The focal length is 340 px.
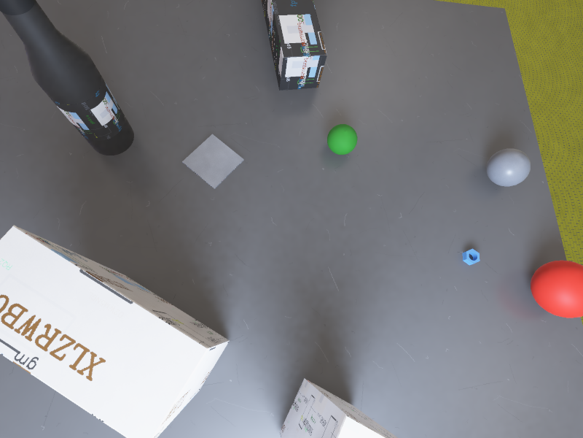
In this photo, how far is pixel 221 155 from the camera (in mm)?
501

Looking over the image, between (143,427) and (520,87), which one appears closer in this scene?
(143,427)

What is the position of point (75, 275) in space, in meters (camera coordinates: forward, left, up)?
(0.225, 0.142, -0.037)

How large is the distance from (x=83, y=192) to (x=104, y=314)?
30.9cm

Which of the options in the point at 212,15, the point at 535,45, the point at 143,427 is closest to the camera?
the point at 143,427

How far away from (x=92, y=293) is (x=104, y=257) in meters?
0.24

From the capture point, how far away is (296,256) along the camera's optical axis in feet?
1.54

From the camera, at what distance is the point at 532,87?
1.81 metres

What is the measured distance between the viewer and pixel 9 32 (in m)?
0.53

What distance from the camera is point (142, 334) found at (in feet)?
0.72

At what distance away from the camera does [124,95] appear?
1.695ft

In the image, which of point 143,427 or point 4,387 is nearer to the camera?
point 143,427

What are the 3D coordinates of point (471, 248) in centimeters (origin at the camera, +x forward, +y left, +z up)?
(50.1, -26.3, -4.3)

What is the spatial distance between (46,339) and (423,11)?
29.38 inches

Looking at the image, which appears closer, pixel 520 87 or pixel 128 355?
pixel 128 355

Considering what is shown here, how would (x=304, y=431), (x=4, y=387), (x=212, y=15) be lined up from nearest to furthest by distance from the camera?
(x=304, y=431) < (x=4, y=387) < (x=212, y=15)

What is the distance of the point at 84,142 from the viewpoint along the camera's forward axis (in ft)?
1.60

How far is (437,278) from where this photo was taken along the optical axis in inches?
18.94

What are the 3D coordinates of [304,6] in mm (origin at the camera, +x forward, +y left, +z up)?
(518, -20, 320)

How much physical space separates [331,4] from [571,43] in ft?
6.93

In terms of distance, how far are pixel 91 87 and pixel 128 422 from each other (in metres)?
0.34

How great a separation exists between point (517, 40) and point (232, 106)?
2.10 meters

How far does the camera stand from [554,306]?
44.2 cm
